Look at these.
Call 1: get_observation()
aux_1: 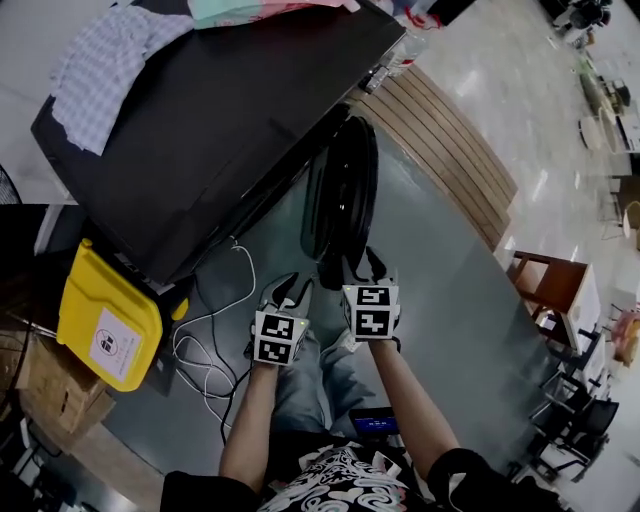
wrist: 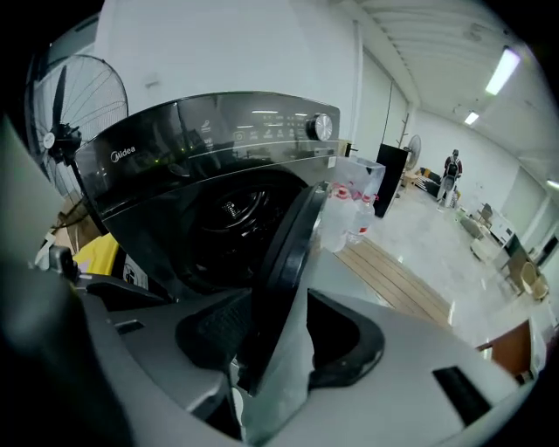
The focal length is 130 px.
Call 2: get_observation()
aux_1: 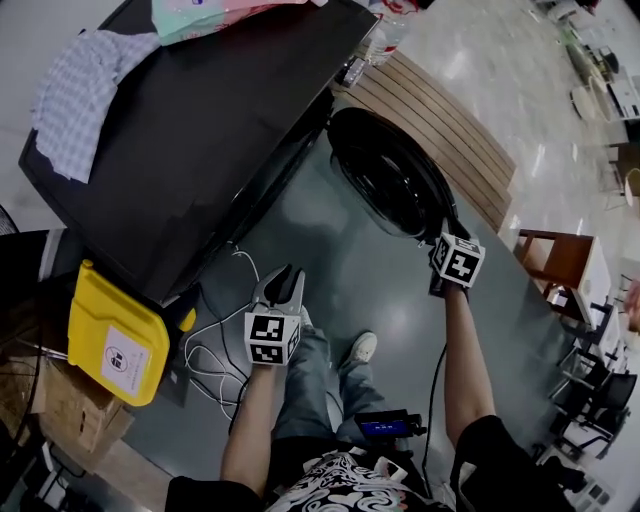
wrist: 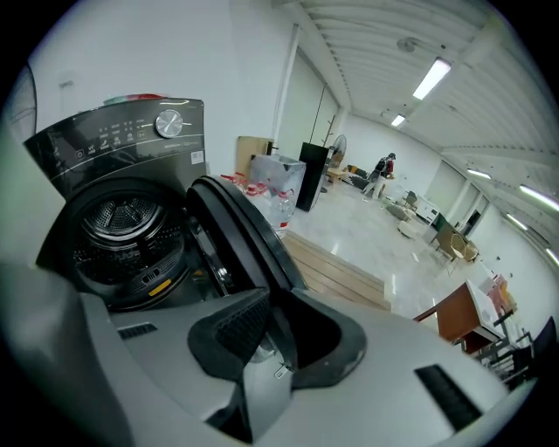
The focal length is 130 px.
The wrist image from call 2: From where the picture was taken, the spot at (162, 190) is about 0.260 m away.
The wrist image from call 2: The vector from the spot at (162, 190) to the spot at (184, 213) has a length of 0.099 m.
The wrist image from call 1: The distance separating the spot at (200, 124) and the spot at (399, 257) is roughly 1.829 m.
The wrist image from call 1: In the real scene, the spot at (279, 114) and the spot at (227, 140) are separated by 0.108 m, point to point.
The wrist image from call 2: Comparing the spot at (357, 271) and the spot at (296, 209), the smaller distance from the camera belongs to the spot at (357, 271).
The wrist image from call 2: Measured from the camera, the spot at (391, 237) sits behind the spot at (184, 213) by 1.746 m.
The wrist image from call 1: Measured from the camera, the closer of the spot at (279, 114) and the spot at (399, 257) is the spot at (279, 114).
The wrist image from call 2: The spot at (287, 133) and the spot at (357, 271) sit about 2.305 m from each other.
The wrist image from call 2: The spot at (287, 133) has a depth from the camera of 1.993 m.
